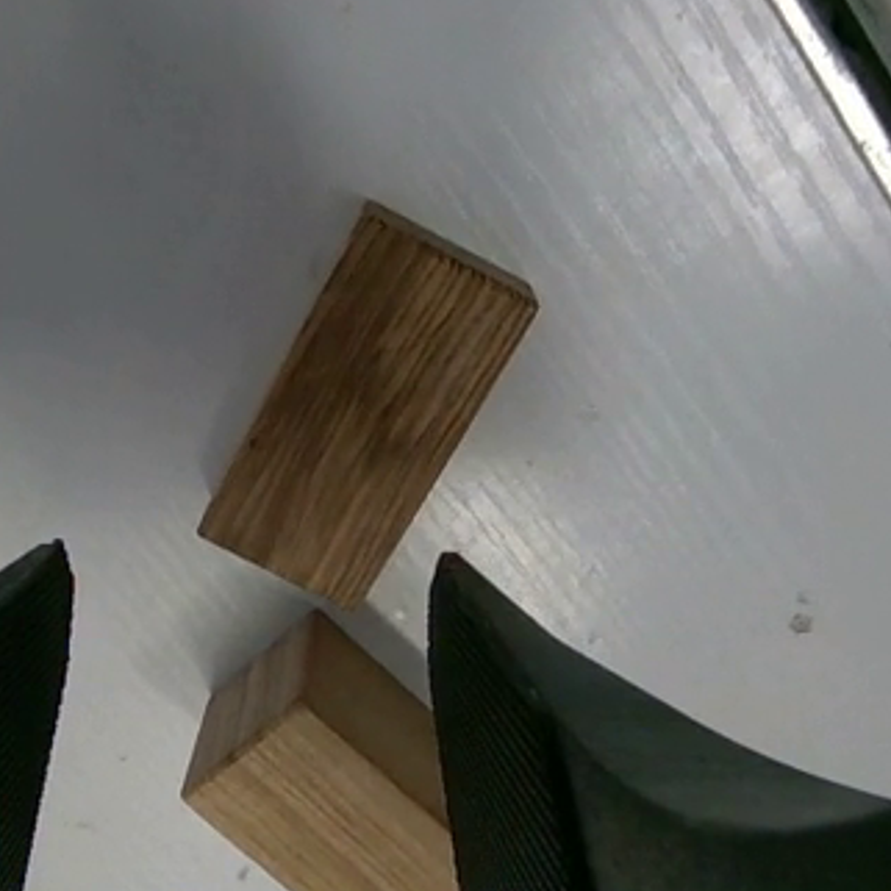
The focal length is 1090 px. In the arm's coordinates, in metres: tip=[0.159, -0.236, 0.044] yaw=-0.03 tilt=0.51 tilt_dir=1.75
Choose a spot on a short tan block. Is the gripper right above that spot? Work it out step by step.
Short tan block: at (312, 770)
Where the gripper would land: (271, 493)
Gap right in the picture ≈ 0.008 m
Gap up in the picture ≈ -0.041 m
Picture right, in the arm's axes = (cos(yaw), sin(yaw)) = (cos(-0.03), sin(-0.03)) = (1.000, -0.030)
Picture up, in the arm's axes = (-sin(yaw), cos(yaw)) = (0.030, 1.000)
Move = gap right · picture right + gap up · picture up = 0.008 · (1.000, -0.030) + (-0.041) · (0.030, 1.000) = (0.007, -0.041) m
Goal = tip + move = (0.159, -0.236) + (0.007, -0.041) = (0.166, -0.277) m
Distance to move = √(0.007² + (-0.041)²) = 0.042 m
Lined up (within 0.02 m)? 0.042 ≥ 0.02, so no
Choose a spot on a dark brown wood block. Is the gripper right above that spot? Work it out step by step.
Dark brown wood block: at (406, 342)
Where the gripper would land: (271, 493)
Gap right in the picture ≈ 0.020 m
Gap up in the picture ≈ 0.027 m
Picture right, in the arm's axes = (cos(yaw), sin(yaw)) = (cos(-0.03), sin(-0.03)) = (1.000, -0.030)
Picture up, in the arm's axes = (-sin(yaw), cos(yaw)) = (0.030, 1.000)
Move = gap right · picture right + gap up · picture up = 0.020 · (1.000, -0.030) + 0.027 · (0.030, 1.000) = (0.021, 0.026) m
Goal = tip + move = (0.159, -0.236) + (0.021, 0.026) = (0.180, -0.210) m
Distance to move = √(0.021² + 0.026²) = 0.033 m
Lined up (within 0.02 m)? 0.033 ≥ 0.02, so no
